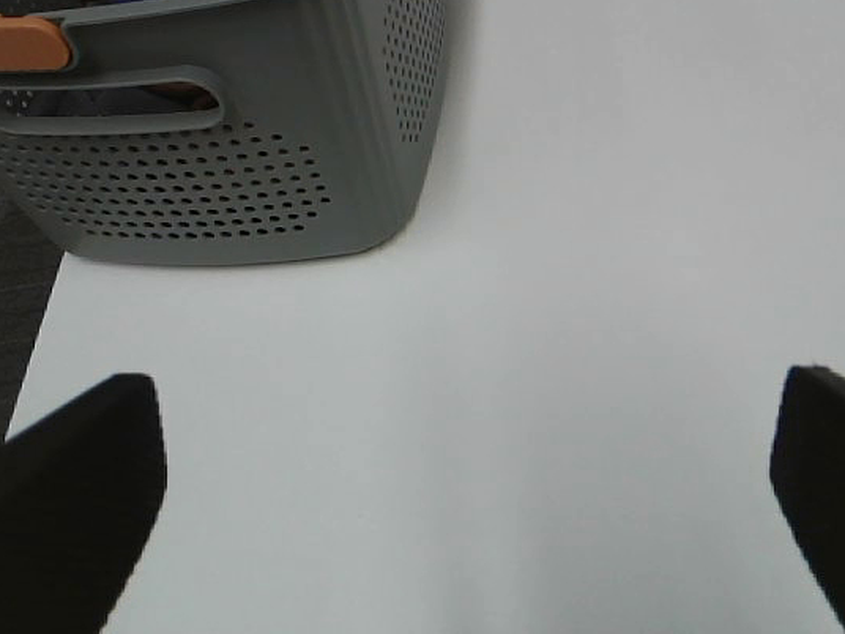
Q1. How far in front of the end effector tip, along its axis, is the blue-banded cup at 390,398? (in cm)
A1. No blue-banded cup in view, so I can't say.

